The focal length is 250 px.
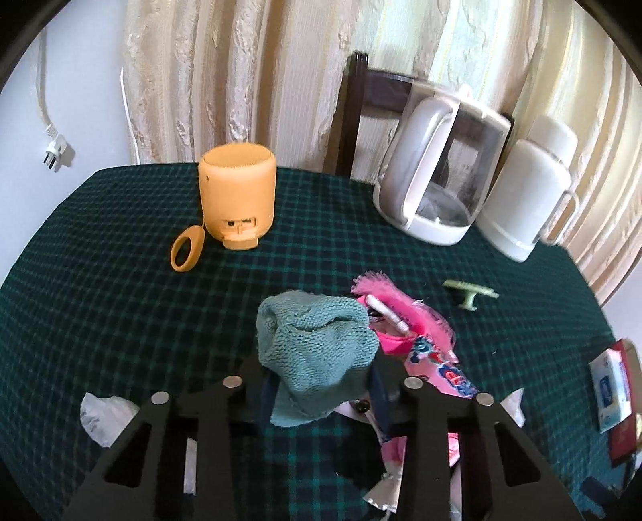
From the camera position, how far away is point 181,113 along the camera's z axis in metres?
0.361

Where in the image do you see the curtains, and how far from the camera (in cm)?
(241,72), 30.1 cm

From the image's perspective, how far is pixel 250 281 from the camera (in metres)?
0.202

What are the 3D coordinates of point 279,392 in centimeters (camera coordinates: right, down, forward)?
(-1.8, 5.1, 9.5)

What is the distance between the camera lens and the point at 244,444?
0.117 meters

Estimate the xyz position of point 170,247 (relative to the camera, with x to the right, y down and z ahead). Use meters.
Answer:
(-0.148, -0.024, 0.210)

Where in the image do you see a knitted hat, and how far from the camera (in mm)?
[317, 345], 87 mm

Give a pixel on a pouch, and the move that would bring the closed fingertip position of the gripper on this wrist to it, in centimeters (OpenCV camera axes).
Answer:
(421, 345), offset (6.3, 1.1, 1.1)

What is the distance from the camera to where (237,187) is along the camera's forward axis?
179 millimetres

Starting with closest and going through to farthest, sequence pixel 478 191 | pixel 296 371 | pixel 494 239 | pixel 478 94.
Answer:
pixel 296 371, pixel 478 191, pixel 494 239, pixel 478 94

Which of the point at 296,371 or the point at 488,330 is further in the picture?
the point at 488,330

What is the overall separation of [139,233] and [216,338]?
0.533 ft

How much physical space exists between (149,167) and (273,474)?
0.436 metres

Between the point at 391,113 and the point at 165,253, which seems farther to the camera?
the point at 391,113

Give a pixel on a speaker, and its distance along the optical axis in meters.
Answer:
(238,196), 0.186 meters

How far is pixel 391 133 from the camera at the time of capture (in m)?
0.473

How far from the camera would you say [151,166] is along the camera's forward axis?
31.0 cm

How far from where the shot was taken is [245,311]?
0.182m

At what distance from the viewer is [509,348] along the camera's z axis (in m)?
0.195

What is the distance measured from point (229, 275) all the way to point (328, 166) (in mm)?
383
